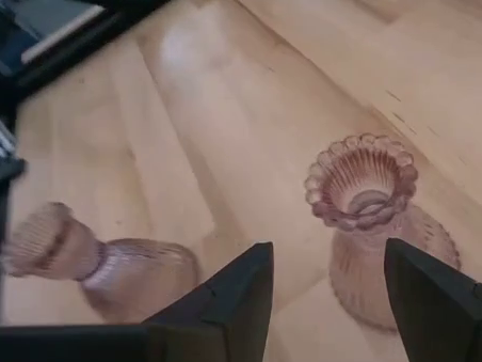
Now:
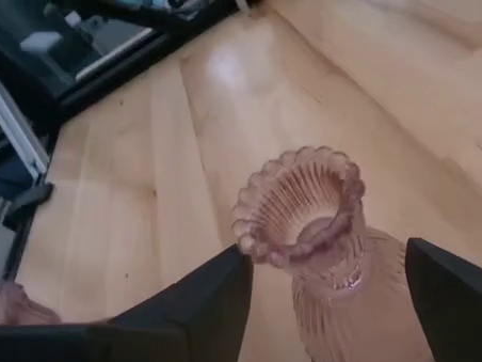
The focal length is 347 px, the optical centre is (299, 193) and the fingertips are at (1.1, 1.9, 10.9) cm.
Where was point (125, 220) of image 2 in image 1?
[108, 181]
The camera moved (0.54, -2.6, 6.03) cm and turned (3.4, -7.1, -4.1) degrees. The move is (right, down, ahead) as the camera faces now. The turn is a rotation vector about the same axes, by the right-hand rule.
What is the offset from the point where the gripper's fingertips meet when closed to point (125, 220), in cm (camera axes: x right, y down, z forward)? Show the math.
Same point in image 1: (108, 181)
Lens distortion: small
Without the rotation = (108, 181) rotated by (-3.4, 7.1, 4.1) degrees = (161, 190)
Parallax in x = 161 - 125 = 36 px
Pixels from centre = 161 - 299 = -138 px
Depth = (focal length × move right - pixels from centre × move ahead) / parallax = (347 × 0.54 - (-138) × 6.03) / 36 = (187.38 - (-832.14)) / 36 = 1019.52 / 36 = 28.3 cm
Right of the camera = (x - centre x) × depth / focal length = (125 - 299) × 28.3 / 347 = -14.2 cm
Down from the camera = (y - centre y) × depth / focal length = (220 - 193) × 28.3 / 347 = 2.2 cm
From the fingertips = (right, down, depth) - fingertips = (-14.2, 2.2, 28.3) - (1.1, 1.9, 10.9) = (-15.3, 0.3, 17.4) cm
Between the fingers? no
